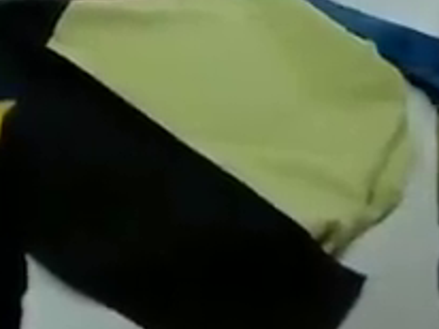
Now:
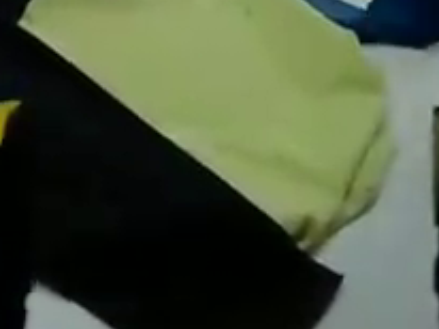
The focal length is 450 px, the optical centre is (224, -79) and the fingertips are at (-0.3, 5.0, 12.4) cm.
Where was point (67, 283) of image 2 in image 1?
[103, 291]
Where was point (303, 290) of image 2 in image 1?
[328, 291]
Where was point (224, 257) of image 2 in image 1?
[254, 262]
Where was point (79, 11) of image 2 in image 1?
[107, 32]
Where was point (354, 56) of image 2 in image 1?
[373, 66]
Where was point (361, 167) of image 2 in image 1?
[382, 173]
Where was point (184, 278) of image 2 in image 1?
[215, 283]
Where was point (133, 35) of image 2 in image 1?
[159, 53]
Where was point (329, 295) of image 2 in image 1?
[352, 295]
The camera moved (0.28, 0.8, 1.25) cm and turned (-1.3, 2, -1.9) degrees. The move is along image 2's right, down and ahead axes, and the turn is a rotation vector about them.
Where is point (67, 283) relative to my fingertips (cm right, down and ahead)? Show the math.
Match in image 1: (103, 291)
Lens distortion: too large to triangulate
Depth by eye ~ 15.2 cm
Right of the camera ~ -7.5 cm
Down from the camera ~ 17.2 cm
Offset = (right, down, depth) - fingertips = (-7.5, 17.2, 15.2) - (-0.3, 5.0, 12.4) = (-7.2, 12.2, 2.8) cm
If I closed now, would that point be between the fingertips? no
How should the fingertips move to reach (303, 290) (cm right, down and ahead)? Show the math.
Match in image 1: (328, 291)
Lens distortion: too large to triangulate
Depth by eye ~ 16.8 cm
Right of the camera ~ 4.0 cm
Down from the camera ~ 18.6 cm
Offset = (right, down, depth) - fingertips = (4.0, 18.6, 16.8) - (-0.3, 5.0, 12.4) = (4.3, 13.6, 4.4) cm
If I closed now, would that point be between the fingertips? no
